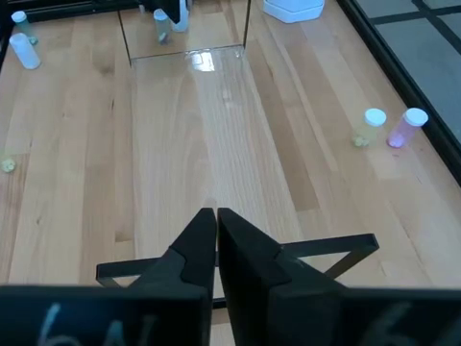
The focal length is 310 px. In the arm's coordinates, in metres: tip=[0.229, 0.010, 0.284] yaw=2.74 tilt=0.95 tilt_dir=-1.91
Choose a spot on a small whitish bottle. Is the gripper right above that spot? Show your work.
Small whitish bottle: pixel (364, 135)
Where the gripper would land: (217, 328)
Gap right in the picture ≈ 0.230 m
Gap up in the picture ≈ 0.249 m
Picture right, in the arm's axes = (cos(yaw), sin(yaw)) = (cos(2.74), sin(2.74)) = (-0.920, 0.391)
Picture up, in the arm's axes = (-sin(yaw), cos(yaw)) = (-0.391, -0.920)
Move = gap right × picture right + gap up × picture up = 0.230 × (-0.920, 0.391) + 0.249 × (-0.391, -0.920) = (-0.309, -0.139) m
Goal = tip + move = (0.229, 0.010) + (-0.309, -0.139) = (-0.080, -0.129) m
Length of the move = √((-0.309)² + (-0.139)²) = 0.339 m
Lined up (within 0.02 m)? 0.339 ≥ 0.02, so no
